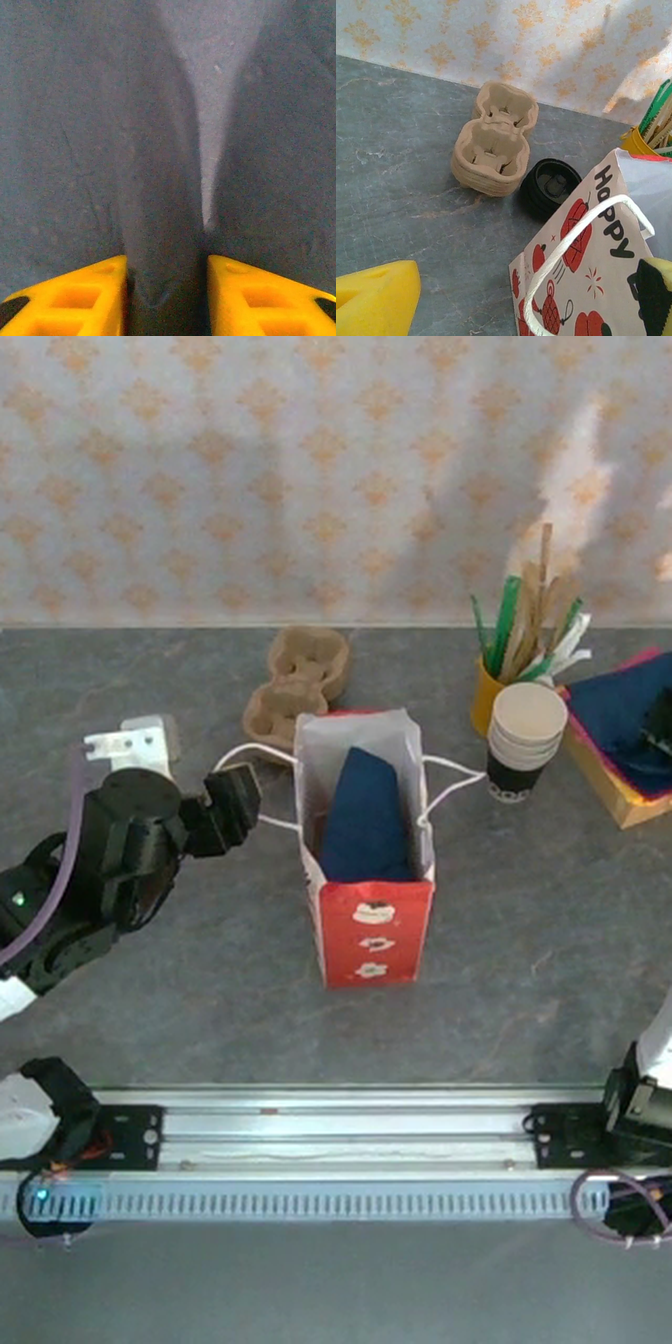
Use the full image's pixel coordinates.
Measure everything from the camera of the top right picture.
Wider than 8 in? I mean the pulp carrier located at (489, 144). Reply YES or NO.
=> NO
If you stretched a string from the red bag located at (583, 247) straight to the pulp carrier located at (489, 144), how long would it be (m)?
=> Approx. 0.28 m
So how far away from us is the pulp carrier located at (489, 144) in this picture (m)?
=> Approx. 0.44 m
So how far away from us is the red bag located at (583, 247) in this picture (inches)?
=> Approx. 8 in
